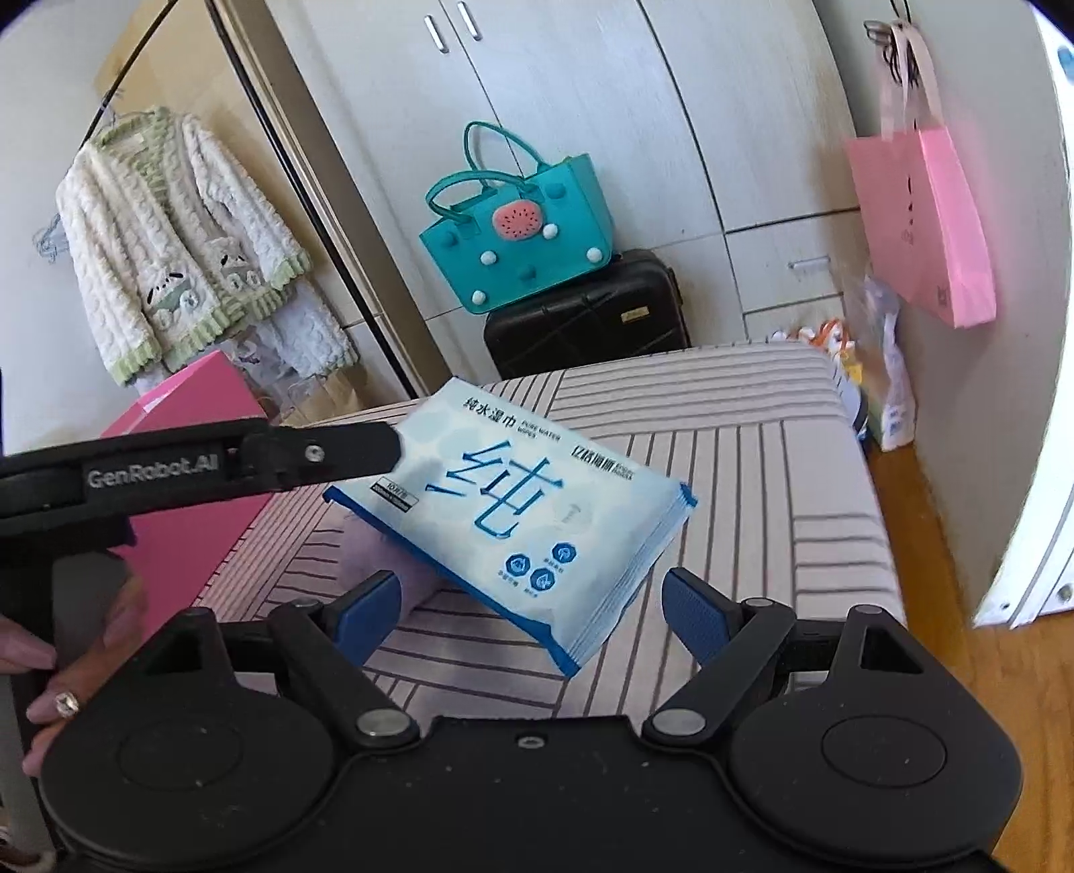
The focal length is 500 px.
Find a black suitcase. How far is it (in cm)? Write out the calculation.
Position in the image: (624, 310)
Endpoints: (484, 329), (680, 295)
Span in pixels = √((680 − 484)² + (329 − 295)²) = 199 px
Actual span ≈ 35.3 cm
Depth = focal length × actual span ÷ span in pixels = 500 × 35.3 ÷ 199 = 88.7 cm
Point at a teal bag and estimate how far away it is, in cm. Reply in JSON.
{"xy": [520, 238], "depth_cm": 78.6}
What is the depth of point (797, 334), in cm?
98.0
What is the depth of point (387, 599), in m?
0.121
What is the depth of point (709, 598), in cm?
10.8
